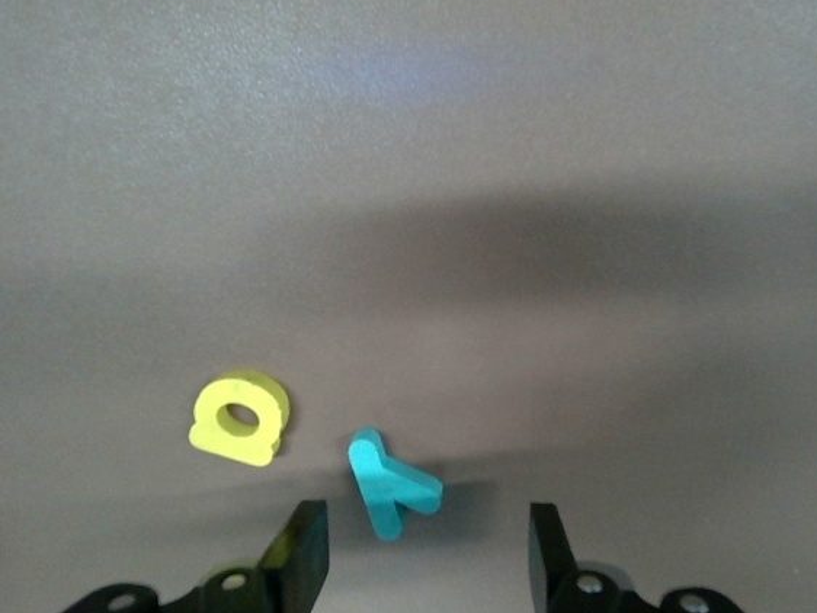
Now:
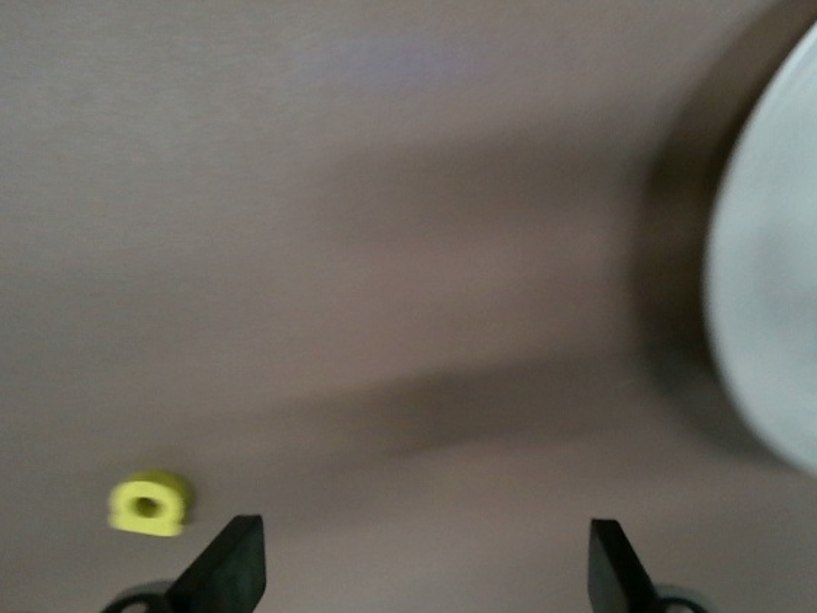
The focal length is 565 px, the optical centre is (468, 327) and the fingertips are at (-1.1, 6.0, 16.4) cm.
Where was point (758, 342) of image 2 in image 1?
out of view
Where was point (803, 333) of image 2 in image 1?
out of view
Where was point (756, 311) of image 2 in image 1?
out of view
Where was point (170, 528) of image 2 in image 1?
[263, 454]
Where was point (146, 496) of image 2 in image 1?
[239, 402]
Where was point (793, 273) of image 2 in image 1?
out of view
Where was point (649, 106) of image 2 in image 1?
out of view
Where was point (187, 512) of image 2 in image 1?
[282, 436]
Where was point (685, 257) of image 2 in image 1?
out of view
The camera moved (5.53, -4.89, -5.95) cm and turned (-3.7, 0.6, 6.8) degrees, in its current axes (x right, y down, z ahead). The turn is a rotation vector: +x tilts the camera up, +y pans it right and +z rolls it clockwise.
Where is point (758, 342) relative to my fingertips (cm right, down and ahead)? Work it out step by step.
Match in image 1: out of view, so can't triangulate
Depth by eye ≈ 20.8 cm
Right of the camera = (x − centre x) × depth / focal length = (758 − 468) × 20.8 / 565 = 10.7 cm
Down from the camera = (y − centre y) × depth / focal length = (342 − 327) × 20.8 / 565 = 0.6 cm
Offset = (right, down, depth) − fingertips = (10.7, 0.6, 20.8) − (-1.1, 6.0, 16.4) = (11.8, -5.4, 4.4) cm
Between the fingers? no
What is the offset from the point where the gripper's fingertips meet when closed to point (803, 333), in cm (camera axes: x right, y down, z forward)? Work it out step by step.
Match in image 1: out of view, so can't triangulate
Depth by eye ≈ 21.3 cm
Right of the camera ≈ 12.8 cm
Down from the camera ≈ 0.2 cm
Offset = (right, down, depth) − fingertips = (12.8, 0.2, 21.3) − (-1.1, 6.0, 16.4) = (13.9, -5.8, 4.9) cm
Between the fingers? no
